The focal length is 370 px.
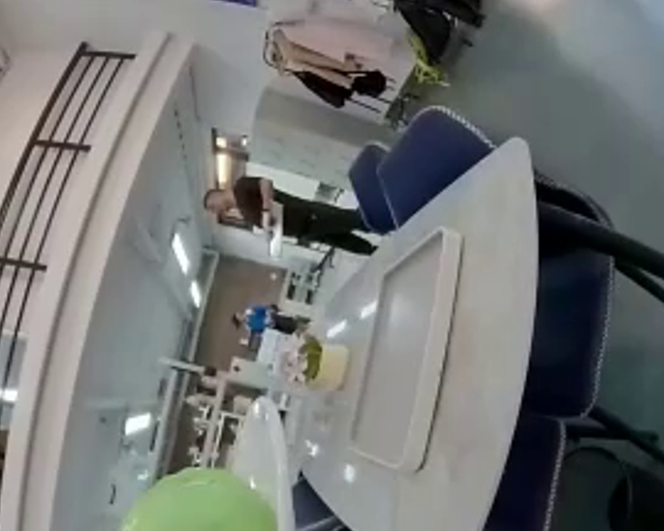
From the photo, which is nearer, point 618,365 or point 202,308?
point 618,365

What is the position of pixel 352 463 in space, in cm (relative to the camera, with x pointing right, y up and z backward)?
(5.4, -41.0, -71.4)

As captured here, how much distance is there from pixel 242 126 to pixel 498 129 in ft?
11.451

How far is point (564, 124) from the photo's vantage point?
1653mm

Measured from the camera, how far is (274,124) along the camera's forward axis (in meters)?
4.229

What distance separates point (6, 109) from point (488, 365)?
5.155 m

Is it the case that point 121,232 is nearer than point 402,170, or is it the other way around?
point 402,170

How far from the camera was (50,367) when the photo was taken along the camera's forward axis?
2488 mm

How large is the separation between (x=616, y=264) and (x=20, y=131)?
4.839 m

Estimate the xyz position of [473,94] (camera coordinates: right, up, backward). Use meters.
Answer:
(0.968, 1.215, -2.662)

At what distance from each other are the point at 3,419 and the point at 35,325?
1064 mm

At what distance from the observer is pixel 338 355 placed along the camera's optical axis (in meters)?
0.996

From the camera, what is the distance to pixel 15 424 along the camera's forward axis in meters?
2.168

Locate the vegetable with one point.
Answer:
[188, 529]

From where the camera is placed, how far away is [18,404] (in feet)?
7.322

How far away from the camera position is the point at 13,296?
2.786 m

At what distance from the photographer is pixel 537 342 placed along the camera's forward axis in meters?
0.761

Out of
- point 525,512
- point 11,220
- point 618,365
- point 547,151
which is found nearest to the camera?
point 525,512
